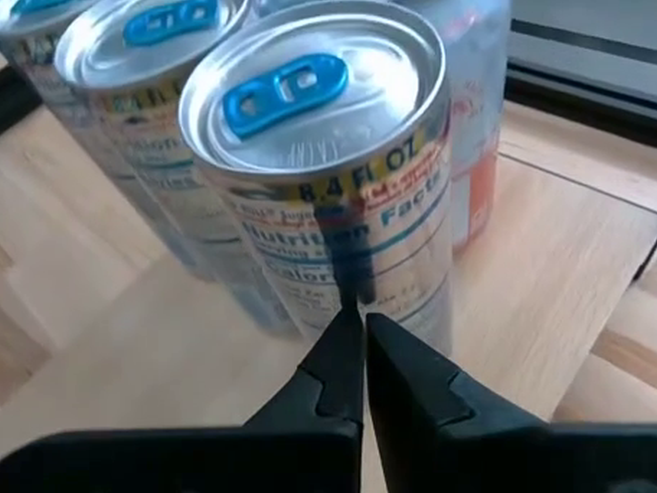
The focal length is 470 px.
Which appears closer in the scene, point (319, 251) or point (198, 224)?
point (319, 251)

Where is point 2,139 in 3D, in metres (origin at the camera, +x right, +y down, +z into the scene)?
(-0.316, -0.104, 0.448)

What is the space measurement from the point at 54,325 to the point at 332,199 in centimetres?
28.6

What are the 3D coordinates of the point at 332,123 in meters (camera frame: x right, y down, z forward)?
(0.001, -0.022, 0.084)

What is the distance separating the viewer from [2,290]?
1.081 ft

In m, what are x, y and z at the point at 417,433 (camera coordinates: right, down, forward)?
(0.013, 0.026, 0.066)

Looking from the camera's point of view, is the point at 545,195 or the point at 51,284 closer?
the point at 545,195

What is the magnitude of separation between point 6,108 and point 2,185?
0.327 feet

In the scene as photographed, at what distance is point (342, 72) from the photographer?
8.9cm

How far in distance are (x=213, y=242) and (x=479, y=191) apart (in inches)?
4.13

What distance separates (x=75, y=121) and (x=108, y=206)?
218mm

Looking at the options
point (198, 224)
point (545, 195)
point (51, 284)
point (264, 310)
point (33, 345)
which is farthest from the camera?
point (51, 284)

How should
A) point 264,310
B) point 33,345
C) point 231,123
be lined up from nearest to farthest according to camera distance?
point 231,123, point 264,310, point 33,345

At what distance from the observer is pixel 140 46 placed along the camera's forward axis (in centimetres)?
11.4

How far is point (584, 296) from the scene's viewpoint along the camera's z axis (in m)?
0.191

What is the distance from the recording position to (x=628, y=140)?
0.937 feet

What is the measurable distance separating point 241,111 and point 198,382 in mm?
150

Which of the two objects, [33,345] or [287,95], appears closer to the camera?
[287,95]

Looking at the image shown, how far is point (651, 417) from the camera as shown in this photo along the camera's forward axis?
20.0 centimetres

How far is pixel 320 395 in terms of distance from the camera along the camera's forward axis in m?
0.066

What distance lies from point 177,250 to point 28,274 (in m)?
0.185

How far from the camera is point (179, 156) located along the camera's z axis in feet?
0.394

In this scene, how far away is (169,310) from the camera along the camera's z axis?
0.233m
